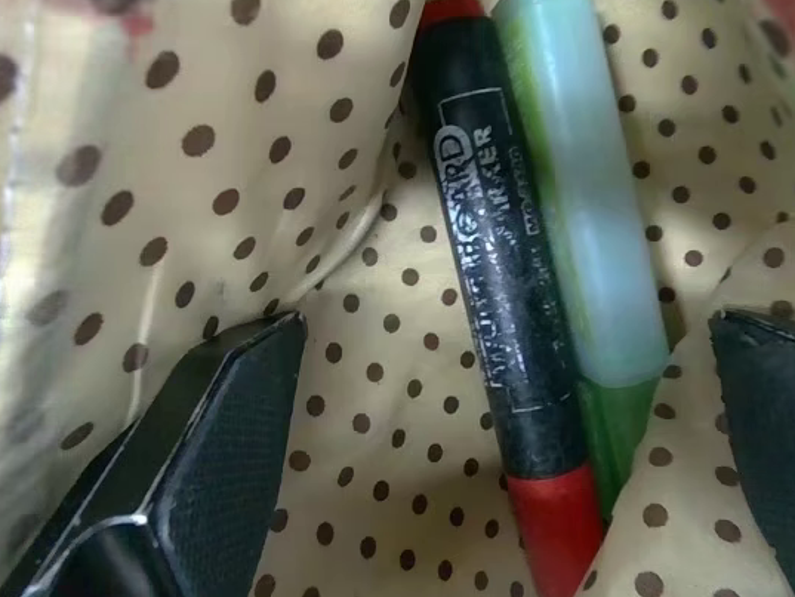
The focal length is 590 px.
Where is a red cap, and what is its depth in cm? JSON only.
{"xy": [557, 510], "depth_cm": 11.0}
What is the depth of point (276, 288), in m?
0.095
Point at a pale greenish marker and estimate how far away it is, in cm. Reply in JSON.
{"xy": [551, 36], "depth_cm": 10.8}
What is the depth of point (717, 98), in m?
0.120
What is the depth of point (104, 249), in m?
0.064
